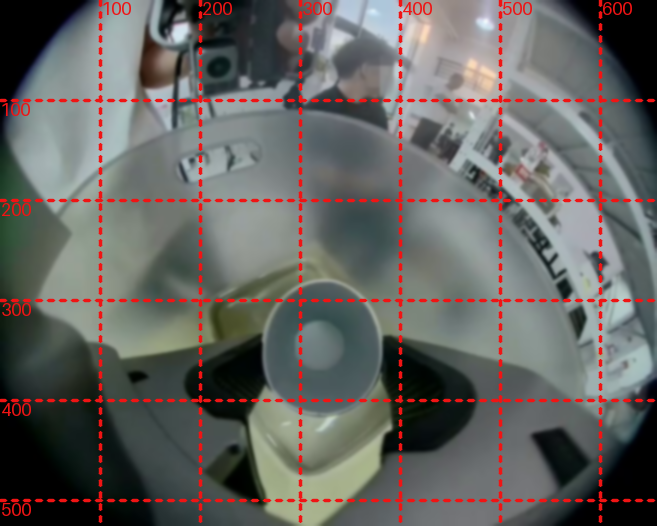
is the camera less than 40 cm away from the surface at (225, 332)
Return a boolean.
True
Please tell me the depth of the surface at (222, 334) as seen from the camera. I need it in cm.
21.6
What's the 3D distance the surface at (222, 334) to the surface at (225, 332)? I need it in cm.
0.6
